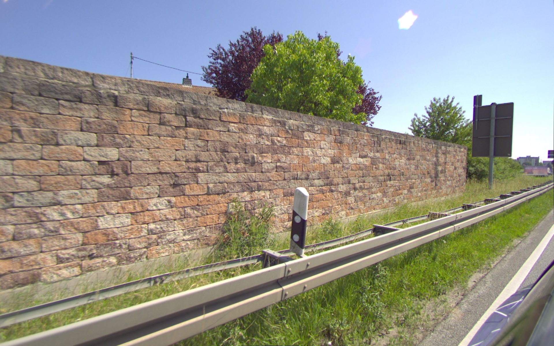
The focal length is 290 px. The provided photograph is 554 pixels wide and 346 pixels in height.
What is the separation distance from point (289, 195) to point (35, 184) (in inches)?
146

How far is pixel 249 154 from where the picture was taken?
468 cm

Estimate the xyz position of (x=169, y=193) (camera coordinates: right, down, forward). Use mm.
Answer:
(-1371, 296, 3798)

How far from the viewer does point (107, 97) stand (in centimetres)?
325

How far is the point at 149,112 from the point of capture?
359cm

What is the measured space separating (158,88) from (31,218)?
191 centimetres

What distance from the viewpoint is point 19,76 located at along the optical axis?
272 centimetres

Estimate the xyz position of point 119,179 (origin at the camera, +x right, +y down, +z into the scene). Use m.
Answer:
(-1.81, 0.11, 3.36)

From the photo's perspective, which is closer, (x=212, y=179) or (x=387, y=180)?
(x=212, y=179)

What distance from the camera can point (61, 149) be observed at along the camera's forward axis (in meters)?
2.98

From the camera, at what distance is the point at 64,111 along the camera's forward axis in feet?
9.81

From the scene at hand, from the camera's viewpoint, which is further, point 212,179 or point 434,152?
point 434,152

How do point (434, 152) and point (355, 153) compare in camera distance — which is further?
point (434, 152)

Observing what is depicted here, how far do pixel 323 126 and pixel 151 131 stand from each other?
358cm

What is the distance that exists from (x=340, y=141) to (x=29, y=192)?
17.7 feet

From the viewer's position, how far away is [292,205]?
17.9ft

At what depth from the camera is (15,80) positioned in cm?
271

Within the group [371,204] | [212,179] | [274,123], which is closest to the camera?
[212,179]

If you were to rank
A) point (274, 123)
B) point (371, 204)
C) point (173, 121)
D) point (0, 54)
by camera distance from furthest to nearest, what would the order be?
point (371, 204) > point (274, 123) > point (173, 121) > point (0, 54)

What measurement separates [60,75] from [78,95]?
23 centimetres

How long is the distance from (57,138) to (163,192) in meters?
1.26

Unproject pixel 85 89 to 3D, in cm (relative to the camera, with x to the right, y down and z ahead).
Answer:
(-205, -85, 312)

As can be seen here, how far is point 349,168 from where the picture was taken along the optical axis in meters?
6.72
